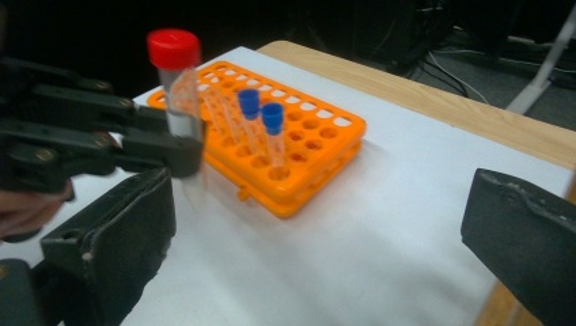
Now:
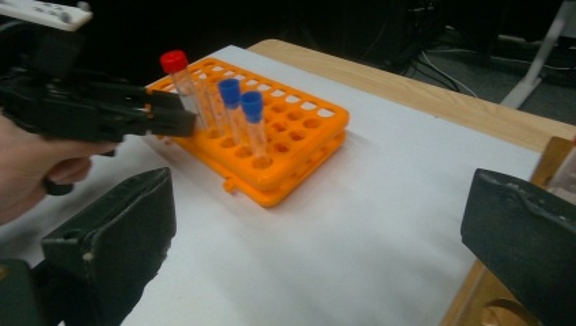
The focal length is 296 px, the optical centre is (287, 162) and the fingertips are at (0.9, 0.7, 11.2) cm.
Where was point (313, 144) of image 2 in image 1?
[330, 155]
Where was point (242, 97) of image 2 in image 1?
[263, 109]
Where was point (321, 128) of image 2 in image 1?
[338, 138]
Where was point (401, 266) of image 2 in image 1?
[420, 283]
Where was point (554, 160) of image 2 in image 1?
out of view
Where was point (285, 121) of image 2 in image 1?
[301, 130]
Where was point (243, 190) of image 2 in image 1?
[259, 201]
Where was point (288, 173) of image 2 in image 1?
[306, 184]
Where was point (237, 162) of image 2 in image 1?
[252, 171]
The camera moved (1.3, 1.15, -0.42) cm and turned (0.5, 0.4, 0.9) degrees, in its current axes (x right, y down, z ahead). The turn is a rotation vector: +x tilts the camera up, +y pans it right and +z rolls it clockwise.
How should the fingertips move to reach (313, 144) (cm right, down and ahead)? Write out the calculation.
In image 1: (330, 155)
Lens distortion: small
Corrected for the turn = (330, 155) rotated by (-0.5, -0.4, -0.9) degrees = (328, 157)
Shift in x = 328 - 313 = 15 px
Pixels from centre = 328 - 287 = 41 px
Depth = (focal length * move right - pixels from centre * move ahead) / shift = (296 * 1.3 - 41 * (-0.42)) / 15 = (384.8 - (-17.22)) / 15 = 402.02 / 15 = 26.8 cm
Right of the camera = (x - centre x) * depth / focal length = (313 - 287) * 26.8 / 296 = 2.4 cm
Down from the camera = (y - centre y) * depth / focal length = (144 - 162) * 26.8 / 296 = -1.6 cm
From the fingertips = (right, down, depth) - fingertips = (2.4, -1.6, 26.8) - (0.9, 0.7, 11.2) = (1.5, -2.3, 15.6) cm
Would the fingertips close on that exact spot? no
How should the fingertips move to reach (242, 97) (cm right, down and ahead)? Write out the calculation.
In image 1: (263, 109)
Lens distortion: small
Corrected for the turn = (263, 109) rotated by (-0.5, -0.4, -0.9) degrees = (260, 112)
Shift in x = 260 - 242 = 18 px
Pixels from centre = 260 - 287 = -27 px
Depth = (focal length * move right - pixels from centre * move ahead) / shift = (296 * 1.3 - (-27) * (-0.42)) / 18 = (384.8 - 11.34) / 18 = 373.46 / 18 = 20.7 cm
Right of the camera = (x - centre x) * depth / focal length = (242 - 287) * 20.7 / 296 = -3.1 cm
Down from the camera = (y - centre y) * depth / focal length = (97 - 162) * 20.7 / 296 = -4.5 cm
From the fingertips = (right, down, depth) - fingertips = (-3.1, -4.5, 20.7) - (0.9, 0.7, 11.2) = (-4.0, -5.2, 9.5) cm
Would the fingertips close on that exact spot? no
